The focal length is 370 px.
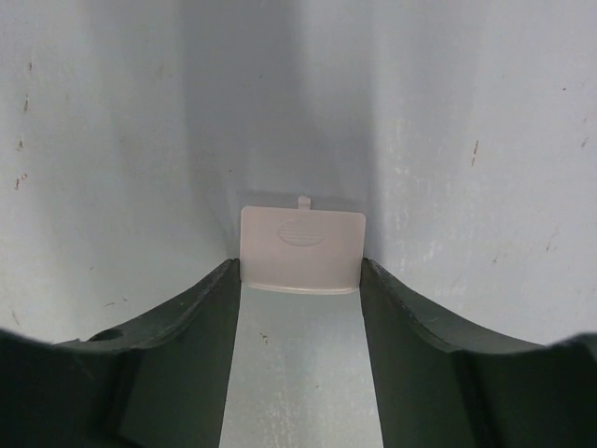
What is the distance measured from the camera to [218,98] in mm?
135

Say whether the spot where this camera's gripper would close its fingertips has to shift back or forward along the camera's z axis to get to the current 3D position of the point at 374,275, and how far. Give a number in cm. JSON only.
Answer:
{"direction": "back", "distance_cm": 2.6}

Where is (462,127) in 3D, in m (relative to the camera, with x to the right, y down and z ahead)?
(0.059, -0.037, 0.135)

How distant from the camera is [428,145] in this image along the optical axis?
0.137 metres

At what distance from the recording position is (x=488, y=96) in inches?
5.18

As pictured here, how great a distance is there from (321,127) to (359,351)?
10.0cm

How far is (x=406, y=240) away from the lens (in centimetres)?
14.9

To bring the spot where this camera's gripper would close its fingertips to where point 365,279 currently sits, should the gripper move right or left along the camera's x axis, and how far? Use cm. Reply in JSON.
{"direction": "right", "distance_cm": 2.5}

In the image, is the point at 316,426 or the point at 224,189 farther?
the point at 316,426

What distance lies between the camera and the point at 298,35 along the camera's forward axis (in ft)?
0.418

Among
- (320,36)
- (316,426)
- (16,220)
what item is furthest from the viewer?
(316,426)

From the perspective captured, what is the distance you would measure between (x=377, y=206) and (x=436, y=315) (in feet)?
0.211

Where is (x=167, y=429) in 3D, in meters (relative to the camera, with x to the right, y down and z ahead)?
(-0.027, 0.041, 0.073)

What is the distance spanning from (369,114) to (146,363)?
0.111m

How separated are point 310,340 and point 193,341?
0.286ft

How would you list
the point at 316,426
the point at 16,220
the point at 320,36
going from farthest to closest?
1. the point at 316,426
2. the point at 16,220
3. the point at 320,36

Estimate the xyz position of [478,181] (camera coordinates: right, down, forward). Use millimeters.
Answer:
(68, -17, 141)

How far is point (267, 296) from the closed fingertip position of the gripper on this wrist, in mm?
22

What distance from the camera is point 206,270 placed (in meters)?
0.156

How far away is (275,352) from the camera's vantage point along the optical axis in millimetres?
167

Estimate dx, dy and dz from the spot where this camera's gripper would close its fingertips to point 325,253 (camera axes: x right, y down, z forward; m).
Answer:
(0.010, -0.006, -0.004)

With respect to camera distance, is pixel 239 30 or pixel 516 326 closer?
pixel 239 30

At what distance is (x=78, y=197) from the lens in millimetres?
147

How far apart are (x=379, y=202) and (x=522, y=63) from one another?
0.070m

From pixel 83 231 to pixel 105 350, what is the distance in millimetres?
107

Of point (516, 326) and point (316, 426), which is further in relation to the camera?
point (316, 426)

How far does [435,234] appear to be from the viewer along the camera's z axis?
0.148 metres
